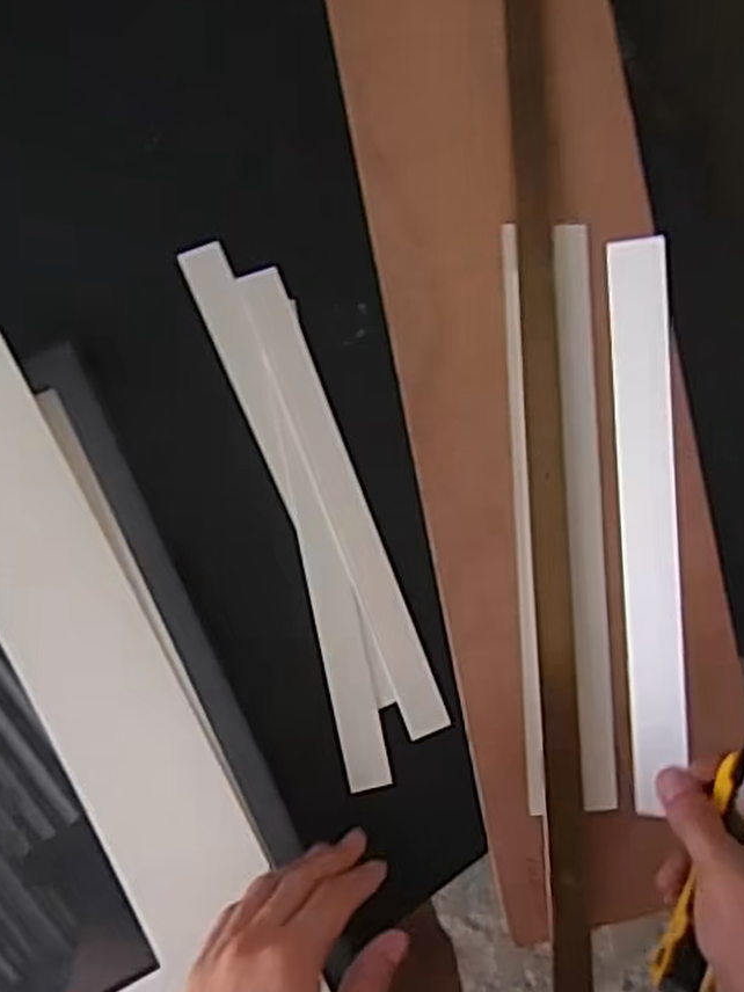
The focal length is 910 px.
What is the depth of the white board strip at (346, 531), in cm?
55.3
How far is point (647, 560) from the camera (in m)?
0.461
